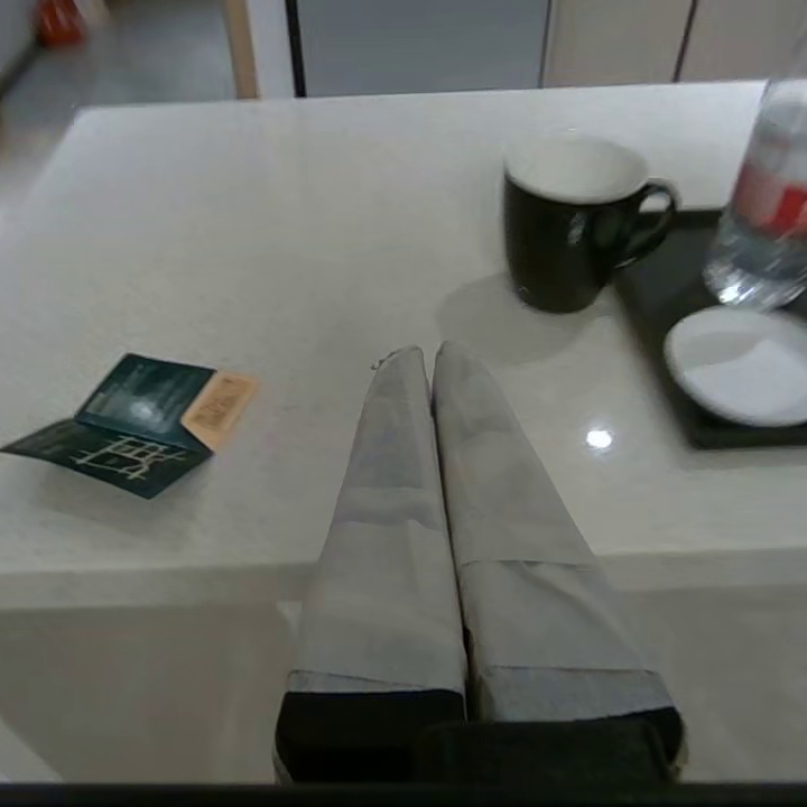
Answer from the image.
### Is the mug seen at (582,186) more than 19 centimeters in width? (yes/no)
No

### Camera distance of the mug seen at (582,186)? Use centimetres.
48.5 centimeters

